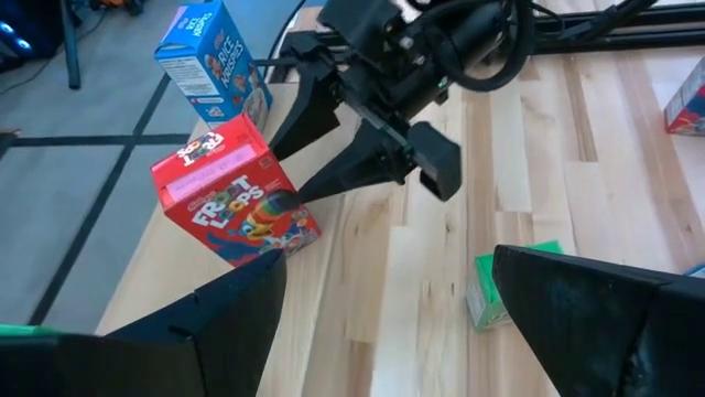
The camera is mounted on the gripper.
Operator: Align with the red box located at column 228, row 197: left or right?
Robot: left
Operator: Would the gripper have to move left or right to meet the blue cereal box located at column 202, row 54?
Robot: left
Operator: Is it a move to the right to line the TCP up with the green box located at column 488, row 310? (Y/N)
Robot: Y
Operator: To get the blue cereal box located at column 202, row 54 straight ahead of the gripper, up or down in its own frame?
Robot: up
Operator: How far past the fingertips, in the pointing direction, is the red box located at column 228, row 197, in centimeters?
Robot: 11.3 cm
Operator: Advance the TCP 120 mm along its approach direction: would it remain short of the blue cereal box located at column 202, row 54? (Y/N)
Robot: Y
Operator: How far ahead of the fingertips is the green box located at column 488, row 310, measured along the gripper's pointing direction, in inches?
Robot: 6.4 in
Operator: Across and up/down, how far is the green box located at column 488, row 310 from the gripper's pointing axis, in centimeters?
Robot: 10.5 cm right and 13.9 cm down
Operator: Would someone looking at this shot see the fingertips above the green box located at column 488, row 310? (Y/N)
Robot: Y
